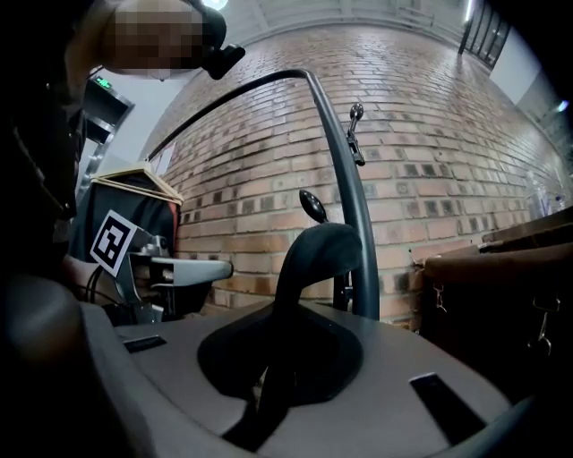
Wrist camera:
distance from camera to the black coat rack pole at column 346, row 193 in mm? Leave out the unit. 124
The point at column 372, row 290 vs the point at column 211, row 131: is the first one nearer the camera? yes
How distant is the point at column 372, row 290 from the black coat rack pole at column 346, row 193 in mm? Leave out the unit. 97
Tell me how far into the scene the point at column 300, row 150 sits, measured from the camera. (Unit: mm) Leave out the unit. 427
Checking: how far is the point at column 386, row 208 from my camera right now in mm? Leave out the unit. 318
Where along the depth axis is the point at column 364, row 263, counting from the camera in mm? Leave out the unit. 116
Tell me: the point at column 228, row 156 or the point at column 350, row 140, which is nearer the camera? point at column 350, row 140
